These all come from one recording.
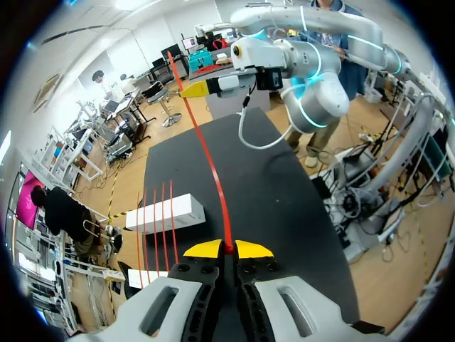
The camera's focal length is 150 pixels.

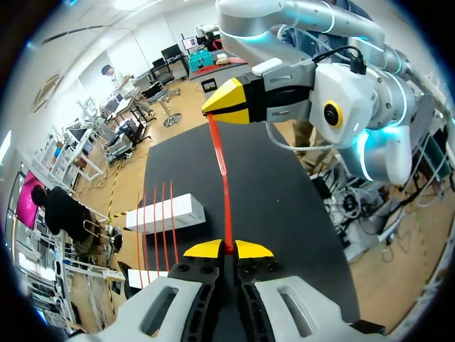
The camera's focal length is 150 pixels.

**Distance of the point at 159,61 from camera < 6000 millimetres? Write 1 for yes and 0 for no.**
1

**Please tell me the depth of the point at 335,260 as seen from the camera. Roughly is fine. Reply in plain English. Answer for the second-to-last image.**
About 324 millimetres from the camera.

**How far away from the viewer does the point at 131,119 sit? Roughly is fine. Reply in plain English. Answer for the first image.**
The point at 131,119 sits about 2399 millimetres away.

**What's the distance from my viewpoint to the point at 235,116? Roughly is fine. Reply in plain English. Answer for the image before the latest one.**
Looks like 768 millimetres.

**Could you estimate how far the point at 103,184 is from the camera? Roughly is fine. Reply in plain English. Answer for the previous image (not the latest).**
The depth is 2027 millimetres.

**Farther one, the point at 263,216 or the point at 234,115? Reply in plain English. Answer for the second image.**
Probably the point at 263,216.

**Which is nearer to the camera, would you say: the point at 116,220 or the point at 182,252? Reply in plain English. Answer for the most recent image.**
The point at 182,252, by the look of it.

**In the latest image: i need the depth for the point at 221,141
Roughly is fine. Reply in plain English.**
Roughly 685 millimetres.

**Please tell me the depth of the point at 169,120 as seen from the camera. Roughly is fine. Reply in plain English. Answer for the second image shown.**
I'd estimate 2366 millimetres.

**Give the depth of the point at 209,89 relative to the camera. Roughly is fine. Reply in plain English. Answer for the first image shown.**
211 millimetres from the camera.

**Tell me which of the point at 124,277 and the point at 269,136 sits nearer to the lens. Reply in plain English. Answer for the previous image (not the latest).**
The point at 269,136, it seems.

